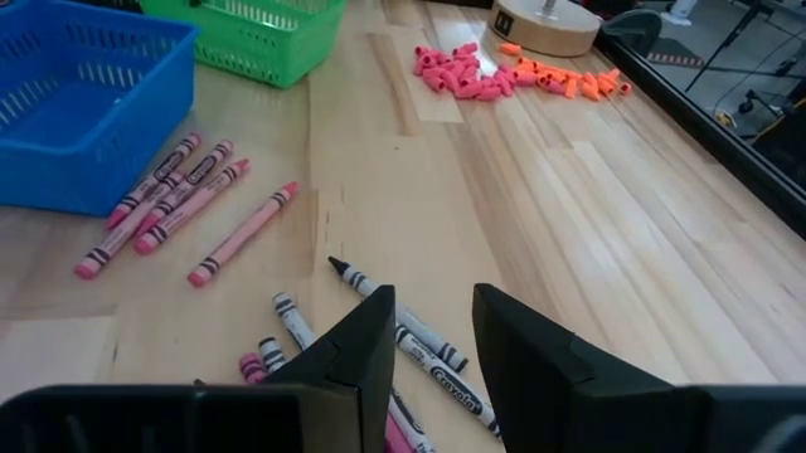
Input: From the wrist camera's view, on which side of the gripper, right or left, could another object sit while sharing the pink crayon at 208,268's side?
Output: left
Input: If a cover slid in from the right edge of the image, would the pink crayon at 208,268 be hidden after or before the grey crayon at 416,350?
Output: after
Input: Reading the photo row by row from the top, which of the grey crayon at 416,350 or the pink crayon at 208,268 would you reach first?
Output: the pink crayon
